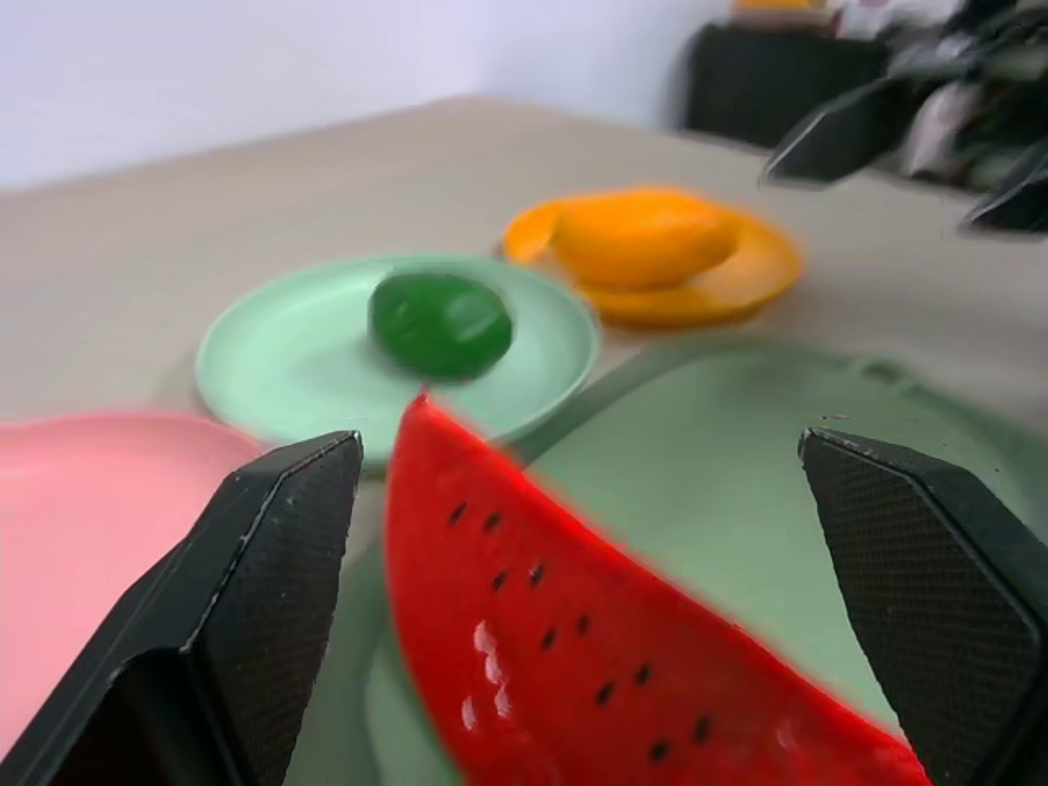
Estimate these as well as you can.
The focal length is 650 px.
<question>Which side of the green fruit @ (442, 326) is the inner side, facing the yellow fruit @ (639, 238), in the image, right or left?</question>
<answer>right</answer>
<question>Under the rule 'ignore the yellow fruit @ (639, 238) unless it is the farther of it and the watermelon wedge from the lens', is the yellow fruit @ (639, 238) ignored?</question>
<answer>no</answer>
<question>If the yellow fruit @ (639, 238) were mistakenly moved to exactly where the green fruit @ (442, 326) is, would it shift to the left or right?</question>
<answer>left</answer>
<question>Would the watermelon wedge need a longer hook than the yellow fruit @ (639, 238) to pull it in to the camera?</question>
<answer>no</answer>
